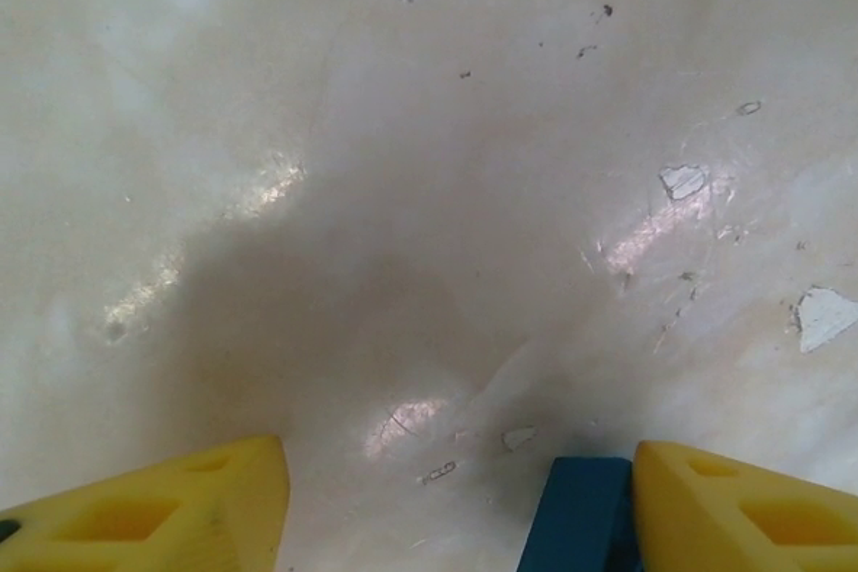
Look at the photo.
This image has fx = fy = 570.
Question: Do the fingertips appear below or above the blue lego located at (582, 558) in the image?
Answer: Above.

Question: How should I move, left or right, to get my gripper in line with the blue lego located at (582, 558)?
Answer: Right.

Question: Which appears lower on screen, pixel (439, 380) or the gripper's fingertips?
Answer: The gripper's fingertips.

